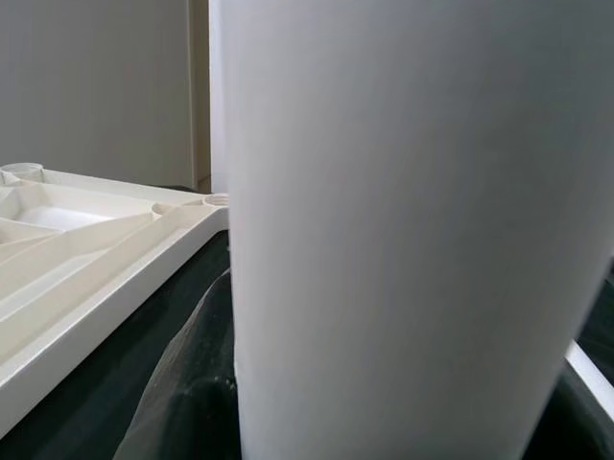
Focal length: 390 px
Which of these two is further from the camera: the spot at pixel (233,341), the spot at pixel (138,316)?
The spot at pixel (138,316) lies farther out.
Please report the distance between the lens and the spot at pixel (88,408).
I'd say 21.8 centimetres.
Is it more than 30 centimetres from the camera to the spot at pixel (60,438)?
No
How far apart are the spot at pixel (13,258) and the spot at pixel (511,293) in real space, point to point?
About 40.8 centimetres apart.
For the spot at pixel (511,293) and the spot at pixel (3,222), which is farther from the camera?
The spot at pixel (3,222) is further away.
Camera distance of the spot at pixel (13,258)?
Depth: 34.1 centimetres.
